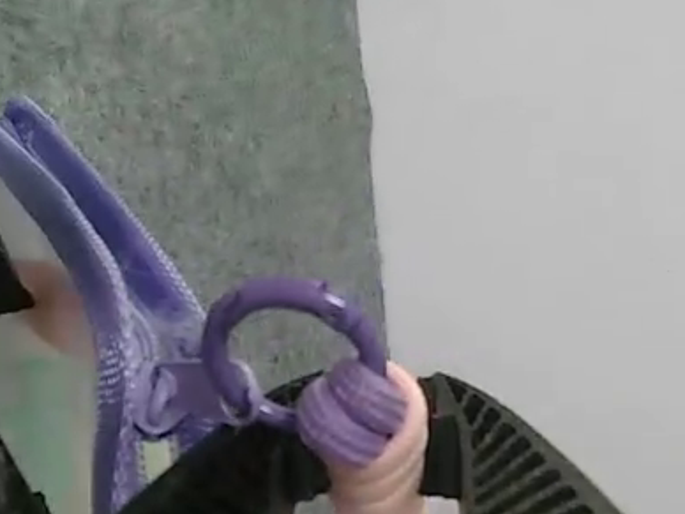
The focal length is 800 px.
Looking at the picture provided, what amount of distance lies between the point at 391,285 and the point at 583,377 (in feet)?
0.458

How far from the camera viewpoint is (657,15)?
442 mm

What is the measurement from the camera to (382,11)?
52.8 centimetres

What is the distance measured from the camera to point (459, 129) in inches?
19.87

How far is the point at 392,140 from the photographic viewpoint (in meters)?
0.529

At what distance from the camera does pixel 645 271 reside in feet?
1.459

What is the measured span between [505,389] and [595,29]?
224 mm

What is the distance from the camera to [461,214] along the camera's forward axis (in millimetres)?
507

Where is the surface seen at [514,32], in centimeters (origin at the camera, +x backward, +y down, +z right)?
(-48.4, -13.9, 10.6)

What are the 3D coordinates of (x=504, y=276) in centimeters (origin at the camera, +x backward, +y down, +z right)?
(-49.3, 1.2, 10.0)

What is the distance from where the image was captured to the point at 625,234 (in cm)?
45.2

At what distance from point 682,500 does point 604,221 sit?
159mm

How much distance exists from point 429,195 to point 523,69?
0.325 feet

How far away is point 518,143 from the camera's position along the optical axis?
486mm

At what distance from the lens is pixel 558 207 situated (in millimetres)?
474

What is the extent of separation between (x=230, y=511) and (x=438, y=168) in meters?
0.431

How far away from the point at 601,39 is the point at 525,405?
223mm

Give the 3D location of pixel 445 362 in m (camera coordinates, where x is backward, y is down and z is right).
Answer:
(-0.513, 0.068, 0.066)
